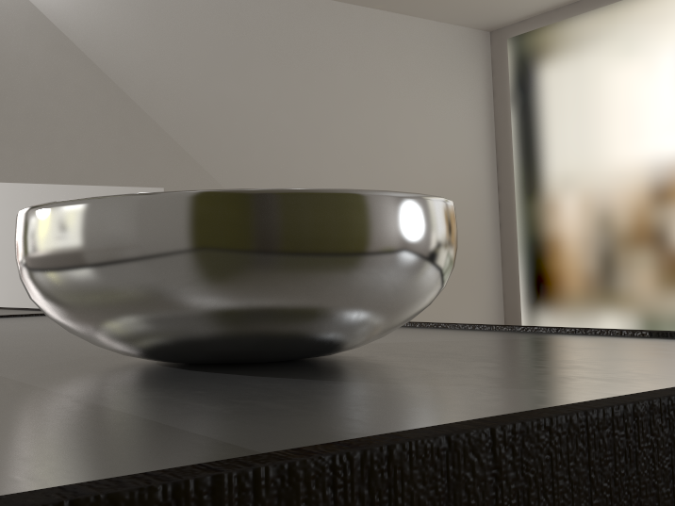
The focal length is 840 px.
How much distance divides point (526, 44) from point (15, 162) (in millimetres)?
3141

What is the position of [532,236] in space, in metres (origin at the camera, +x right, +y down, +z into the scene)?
(1.17, -0.10, 5.14)

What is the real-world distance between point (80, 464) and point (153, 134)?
12.6 feet

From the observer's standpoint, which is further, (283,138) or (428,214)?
(283,138)

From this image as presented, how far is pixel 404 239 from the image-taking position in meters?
0.50

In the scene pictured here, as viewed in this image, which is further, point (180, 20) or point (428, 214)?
point (180, 20)

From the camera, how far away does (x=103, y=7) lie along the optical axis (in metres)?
3.82

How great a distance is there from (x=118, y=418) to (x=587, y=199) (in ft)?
15.5

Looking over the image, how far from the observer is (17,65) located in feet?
11.7

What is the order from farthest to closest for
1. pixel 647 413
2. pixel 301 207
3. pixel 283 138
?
pixel 283 138, pixel 301 207, pixel 647 413

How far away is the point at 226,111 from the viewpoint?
4.20 metres

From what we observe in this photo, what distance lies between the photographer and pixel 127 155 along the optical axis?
387 cm

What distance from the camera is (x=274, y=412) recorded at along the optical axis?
35 cm

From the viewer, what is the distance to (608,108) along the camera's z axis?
4699 millimetres

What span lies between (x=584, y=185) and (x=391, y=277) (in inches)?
180

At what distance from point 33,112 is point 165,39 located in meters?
0.77

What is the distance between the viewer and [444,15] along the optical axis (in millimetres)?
5019

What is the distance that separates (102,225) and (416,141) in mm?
4595

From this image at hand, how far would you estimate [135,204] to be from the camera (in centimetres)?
46

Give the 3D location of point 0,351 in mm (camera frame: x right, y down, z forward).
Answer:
(-292, 86, 713)

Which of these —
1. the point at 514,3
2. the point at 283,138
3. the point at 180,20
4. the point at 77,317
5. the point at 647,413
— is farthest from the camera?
the point at 514,3

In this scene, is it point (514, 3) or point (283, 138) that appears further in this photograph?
point (514, 3)

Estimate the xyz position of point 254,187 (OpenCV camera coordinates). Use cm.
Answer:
(-43, -34, 428)
